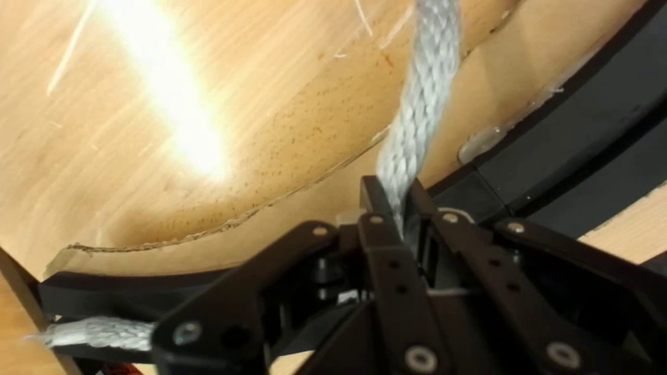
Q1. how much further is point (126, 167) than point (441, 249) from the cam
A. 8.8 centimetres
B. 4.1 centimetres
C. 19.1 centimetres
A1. C

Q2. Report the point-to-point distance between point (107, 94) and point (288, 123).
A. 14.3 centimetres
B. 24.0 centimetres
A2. A

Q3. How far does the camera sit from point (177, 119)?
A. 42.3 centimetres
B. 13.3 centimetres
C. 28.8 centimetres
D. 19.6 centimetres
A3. C

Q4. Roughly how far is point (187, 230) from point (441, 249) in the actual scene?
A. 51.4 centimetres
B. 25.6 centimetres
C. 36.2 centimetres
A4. B

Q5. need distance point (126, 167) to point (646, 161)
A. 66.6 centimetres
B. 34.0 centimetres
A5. B

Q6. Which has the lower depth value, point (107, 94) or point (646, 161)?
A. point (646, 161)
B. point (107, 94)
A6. A

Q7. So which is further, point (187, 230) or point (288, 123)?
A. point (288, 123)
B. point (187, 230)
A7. B

